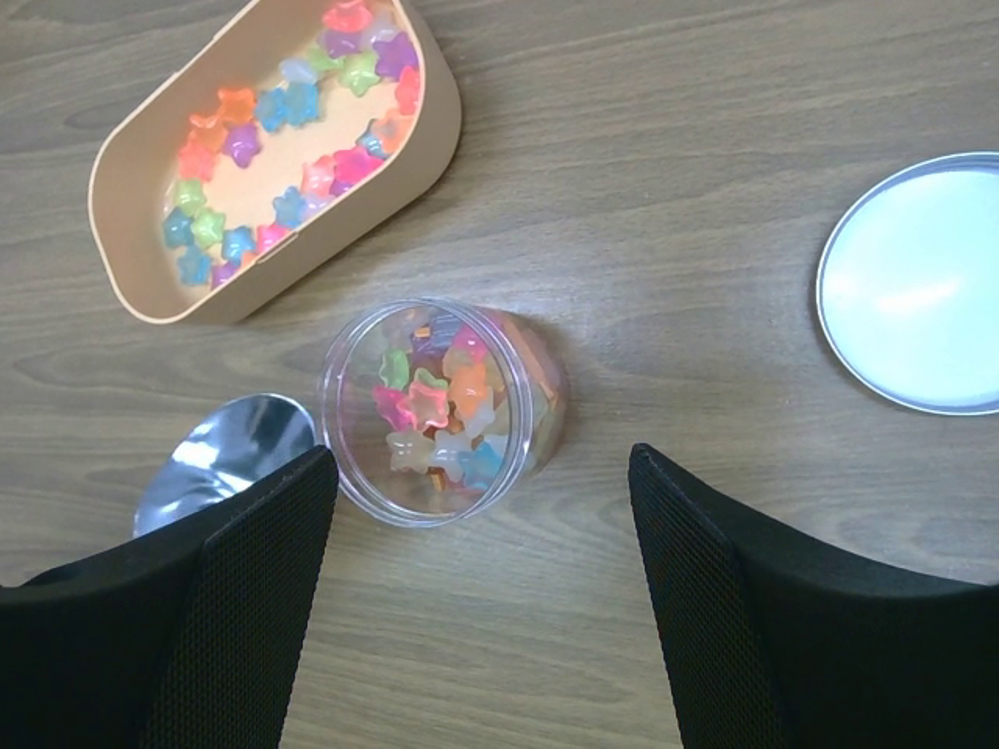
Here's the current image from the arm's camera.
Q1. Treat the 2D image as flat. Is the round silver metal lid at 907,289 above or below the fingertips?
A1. above

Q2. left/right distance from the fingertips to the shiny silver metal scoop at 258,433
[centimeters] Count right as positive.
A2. -8.8

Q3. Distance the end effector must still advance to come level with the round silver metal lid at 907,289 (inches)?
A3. 3.0

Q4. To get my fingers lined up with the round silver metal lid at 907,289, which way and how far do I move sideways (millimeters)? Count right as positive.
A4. 146

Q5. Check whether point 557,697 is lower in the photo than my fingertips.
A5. yes

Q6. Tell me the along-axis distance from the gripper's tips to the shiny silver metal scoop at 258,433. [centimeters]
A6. 5.5

